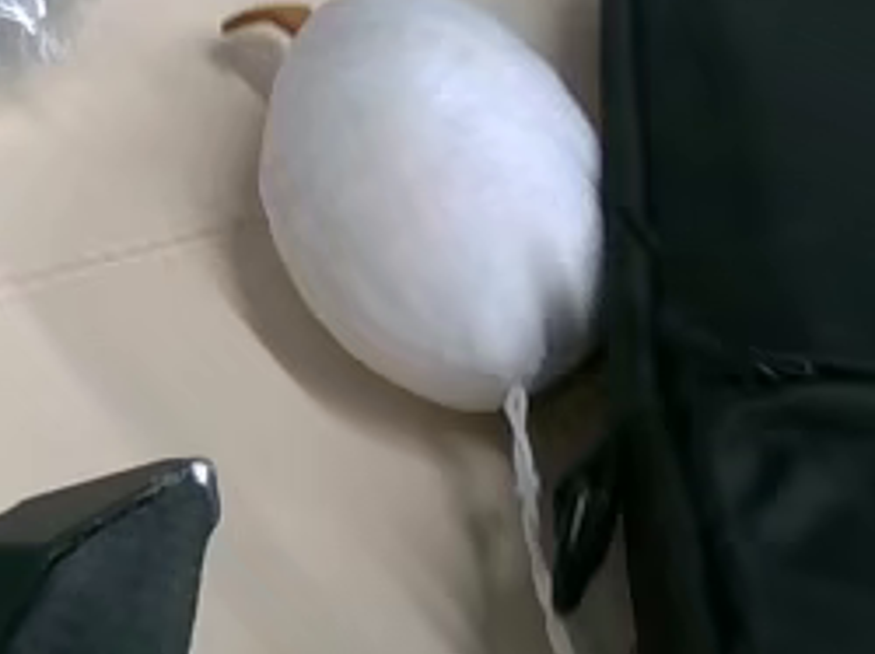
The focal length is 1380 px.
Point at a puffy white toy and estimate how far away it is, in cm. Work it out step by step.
Pixel: (432, 155)
Endpoints: (276, 230), (598, 161)
Span in the image = √((598 − 276)² + (230 − 161)²) = 329 px
Physical span ≈ 5.5 cm
Distance = focal length × physical span / span in the image = 1380 × 5.5 / 329 = 23.1 cm
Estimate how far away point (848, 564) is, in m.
0.180
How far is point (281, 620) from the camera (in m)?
0.196
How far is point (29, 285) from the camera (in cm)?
23.7
